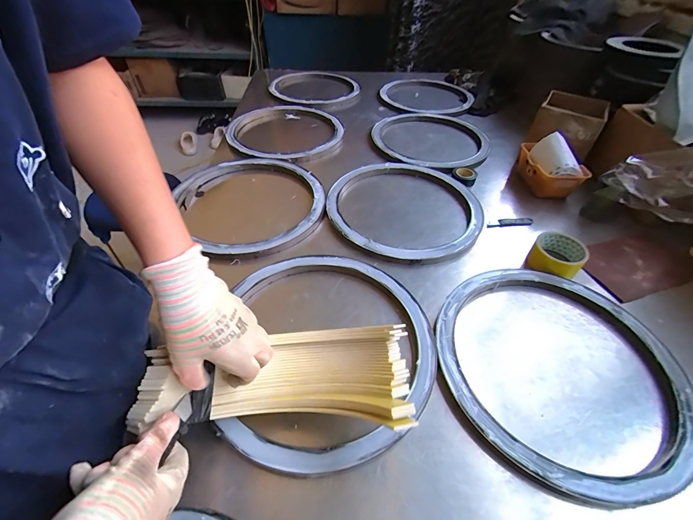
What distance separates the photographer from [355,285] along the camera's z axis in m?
0.569

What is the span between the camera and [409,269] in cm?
60.3

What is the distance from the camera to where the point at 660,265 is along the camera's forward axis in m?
0.624

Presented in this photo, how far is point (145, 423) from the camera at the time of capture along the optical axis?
32.3cm

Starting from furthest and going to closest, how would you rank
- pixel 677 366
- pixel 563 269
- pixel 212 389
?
pixel 563 269, pixel 677 366, pixel 212 389

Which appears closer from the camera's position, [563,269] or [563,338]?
[563,338]

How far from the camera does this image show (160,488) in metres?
0.271

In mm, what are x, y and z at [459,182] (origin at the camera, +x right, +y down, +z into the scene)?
(271, -186, 777)

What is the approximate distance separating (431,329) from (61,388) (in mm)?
432

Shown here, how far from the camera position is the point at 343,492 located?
0.363 metres

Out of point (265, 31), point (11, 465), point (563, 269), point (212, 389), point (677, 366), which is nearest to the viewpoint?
point (11, 465)

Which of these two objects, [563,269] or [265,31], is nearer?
[563,269]

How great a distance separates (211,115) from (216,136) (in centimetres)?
29.2

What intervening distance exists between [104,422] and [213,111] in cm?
261.7

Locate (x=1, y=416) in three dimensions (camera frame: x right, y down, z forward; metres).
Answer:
(-0.240, 0.109, 0.225)

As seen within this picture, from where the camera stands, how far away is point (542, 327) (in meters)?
0.517

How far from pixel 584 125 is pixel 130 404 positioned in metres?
0.988

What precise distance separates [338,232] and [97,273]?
0.408 m

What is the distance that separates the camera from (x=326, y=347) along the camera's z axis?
0.440 meters

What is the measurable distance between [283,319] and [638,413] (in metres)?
0.506

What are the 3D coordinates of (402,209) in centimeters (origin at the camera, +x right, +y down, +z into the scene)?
(12.8, -11.5, 73.7)

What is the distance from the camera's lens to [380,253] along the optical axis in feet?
2.008

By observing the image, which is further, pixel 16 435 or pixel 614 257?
pixel 614 257
